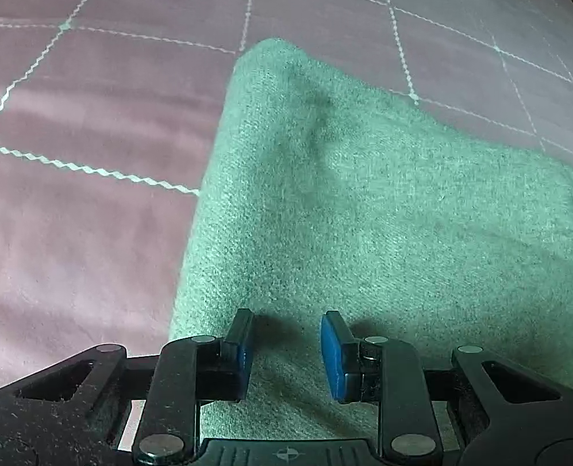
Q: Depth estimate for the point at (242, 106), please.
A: Approx. 9.0 inches.
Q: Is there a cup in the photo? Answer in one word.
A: No
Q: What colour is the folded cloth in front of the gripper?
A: The folded cloth is green.
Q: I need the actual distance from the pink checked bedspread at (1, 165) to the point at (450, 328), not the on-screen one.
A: Approx. 9.9 inches.
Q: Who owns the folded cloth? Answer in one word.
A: Unknown
